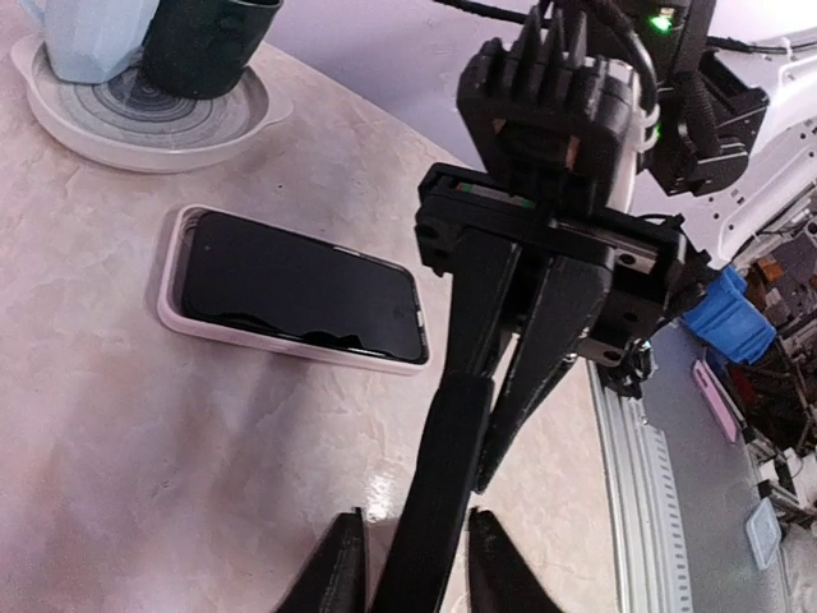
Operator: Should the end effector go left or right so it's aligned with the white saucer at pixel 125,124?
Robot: left
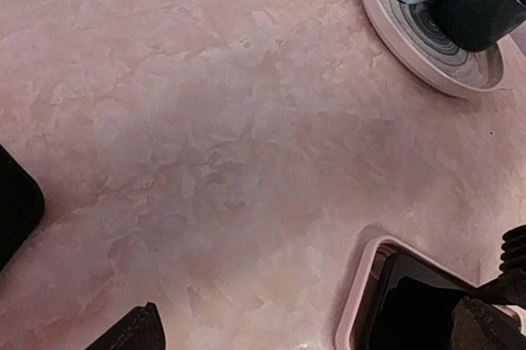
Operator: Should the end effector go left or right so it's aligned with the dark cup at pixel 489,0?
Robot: right
